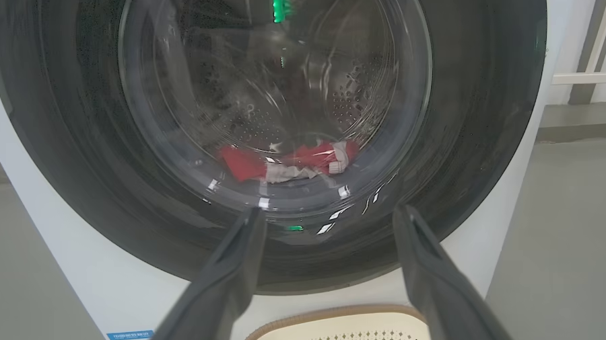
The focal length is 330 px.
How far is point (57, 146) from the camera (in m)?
0.287
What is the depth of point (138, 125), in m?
0.336
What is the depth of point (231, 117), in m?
0.404
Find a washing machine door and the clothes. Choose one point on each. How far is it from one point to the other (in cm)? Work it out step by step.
Washing machine door: pixel (478, 130), depth: about 33.4 cm
Clothes: pixel (289, 160), depth: about 45.5 cm
Difference in the image plane: about 20.8 cm
Depth difference = 45.5 - 33.4 = 12.1 cm
Total distance = sqrt(difference in the image plane^2 + depth difference^2) = sqrt(20.8^2 + 12.1^2) = 24.1 cm
